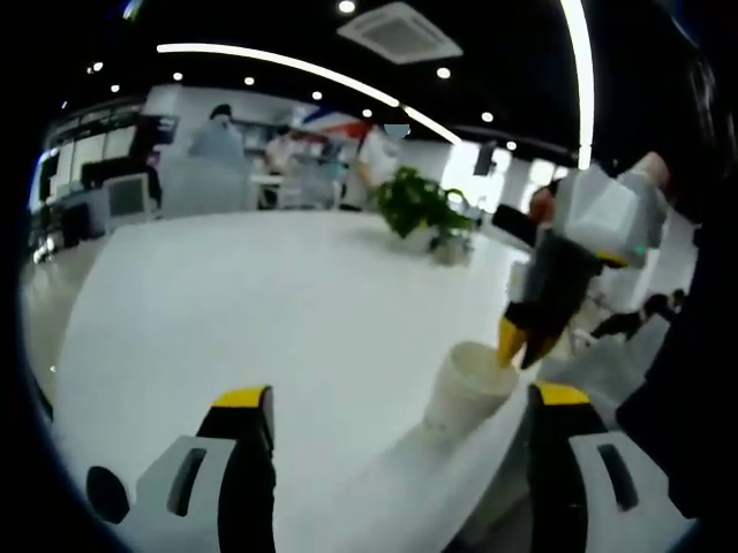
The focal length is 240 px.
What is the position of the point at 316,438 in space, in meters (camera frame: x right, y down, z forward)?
(-0.080, 0.159, 0.207)

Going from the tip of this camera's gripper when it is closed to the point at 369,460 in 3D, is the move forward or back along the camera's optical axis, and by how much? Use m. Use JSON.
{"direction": "forward", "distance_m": 0.074}

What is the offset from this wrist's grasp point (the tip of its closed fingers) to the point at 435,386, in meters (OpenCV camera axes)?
(0.042, 0.048, 0.094)

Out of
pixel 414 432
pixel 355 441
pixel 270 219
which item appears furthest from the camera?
pixel 270 219

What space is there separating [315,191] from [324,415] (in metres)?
2.568

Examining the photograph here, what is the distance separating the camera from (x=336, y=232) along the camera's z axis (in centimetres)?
92.2

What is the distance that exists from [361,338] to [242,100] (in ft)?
17.251

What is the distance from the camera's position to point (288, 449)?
0.183 metres

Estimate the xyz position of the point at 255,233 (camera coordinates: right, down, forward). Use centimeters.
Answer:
(-46.1, -16.7, 71.3)

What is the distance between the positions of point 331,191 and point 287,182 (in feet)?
1.676

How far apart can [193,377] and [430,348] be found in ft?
1.189

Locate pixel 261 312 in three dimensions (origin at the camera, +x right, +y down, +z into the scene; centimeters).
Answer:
(-22.2, 4.9, 36.7)

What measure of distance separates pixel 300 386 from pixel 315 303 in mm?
198

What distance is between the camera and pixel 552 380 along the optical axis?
0.337 metres

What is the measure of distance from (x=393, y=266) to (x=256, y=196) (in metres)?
2.422

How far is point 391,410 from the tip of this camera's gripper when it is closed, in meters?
0.175

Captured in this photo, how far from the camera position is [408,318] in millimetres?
476

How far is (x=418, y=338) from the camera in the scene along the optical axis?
0.421m

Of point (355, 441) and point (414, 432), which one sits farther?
point (414, 432)

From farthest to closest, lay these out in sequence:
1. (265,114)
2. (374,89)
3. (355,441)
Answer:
1. (265,114)
2. (374,89)
3. (355,441)

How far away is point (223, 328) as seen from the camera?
301mm

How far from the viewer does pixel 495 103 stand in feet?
9.865

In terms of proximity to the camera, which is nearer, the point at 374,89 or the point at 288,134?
the point at 374,89

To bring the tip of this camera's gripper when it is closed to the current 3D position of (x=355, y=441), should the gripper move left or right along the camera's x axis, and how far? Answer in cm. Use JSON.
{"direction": "left", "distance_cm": 3.7}

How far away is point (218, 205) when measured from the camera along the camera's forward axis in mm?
835

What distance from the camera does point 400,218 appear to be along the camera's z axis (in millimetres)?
830

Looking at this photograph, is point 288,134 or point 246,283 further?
point 288,134
